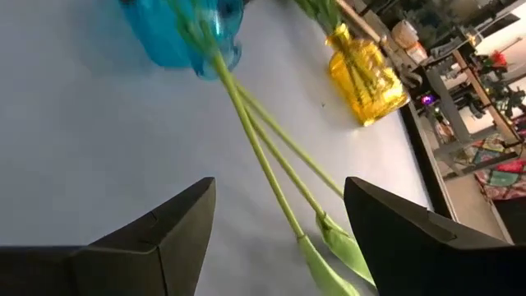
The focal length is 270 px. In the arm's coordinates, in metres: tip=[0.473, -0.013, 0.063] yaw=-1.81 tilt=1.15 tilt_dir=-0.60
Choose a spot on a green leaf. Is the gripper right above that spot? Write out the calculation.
Green leaf: at (327, 284)
Going straight down, the gripper lands at: (209, 235)
Error right in the picture ~ 0.070 m
Error up in the picture ~ -0.020 m
Picture right, in the arm's axes = (cos(yaw), sin(yaw)) = (cos(-1.81), sin(-1.81)) = (-0.237, -0.972)
Picture up, in the arm's axes = (-sin(yaw), cos(yaw)) = (0.972, -0.237)
Move = error right * picture right + error up * picture up = 0.070 * (-0.237, -0.972) + (-0.020) * (0.972, -0.237) = (-0.036, -0.063) m
Goal = tip + move = (0.473, -0.013) + (-0.036, -0.063) = (0.437, -0.076) m
Distance to move = sqrt((-0.036)**2 + (-0.063)**2) = 0.073 m
Lined up (within 0.02 m)? 0.073 >= 0.02, so no
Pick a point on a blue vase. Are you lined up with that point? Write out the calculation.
Blue vase: at (150, 16)
Going straight down, the gripper lands at: (209, 235)
Error right in the picture ~ -0.073 m
Error up in the picture ~ 0.089 m
Picture right, in the arm's axes = (cos(yaw), sin(yaw)) = (cos(-1.81), sin(-1.81)) = (-0.237, -0.972)
Picture up, in the arm's axes = (-sin(yaw), cos(yaw)) = (0.972, -0.237)
Move = error right * picture right + error up * picture up = -0.073 * (-0.237, -0.972) + 0.089 * (0.972, -0.237) = (0.104, 0.050) m
Goal = tip + move = (0.473, -0.013) + (0.104, 0.050) = (0.577, 0.037) m
Distance to move = sqrt(0.104**2 + 0.050**2) = 0.115 m
Lined up (within 0.02 m)? 0.115 >= 0.02, so no
